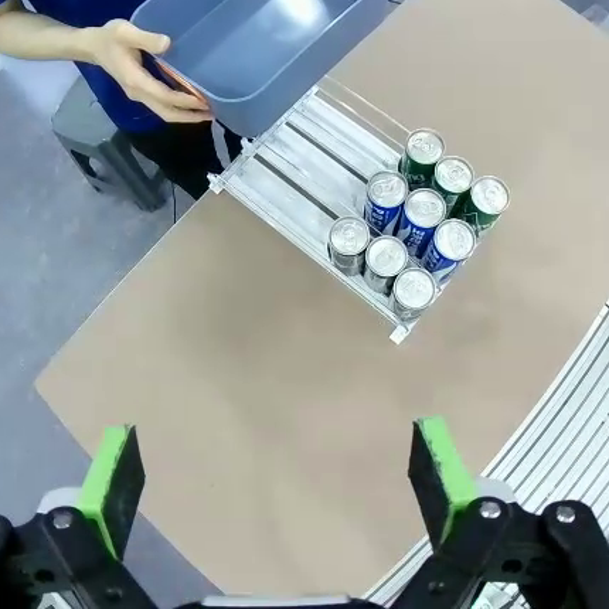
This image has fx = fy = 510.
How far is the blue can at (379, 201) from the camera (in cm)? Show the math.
Real size: about 4.4 cm
Edge pixels: (367, 200), (402, 204)
Size in pixels = sqrt((402 - 367)^2 + (204 - 200)^2) = 35 px
Distance from the camera = focal length * real size / size in pixels = 510 * 4.4 / 35 = 64.1 cm
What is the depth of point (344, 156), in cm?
77.5
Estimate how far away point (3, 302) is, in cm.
175.2
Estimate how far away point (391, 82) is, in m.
0.80
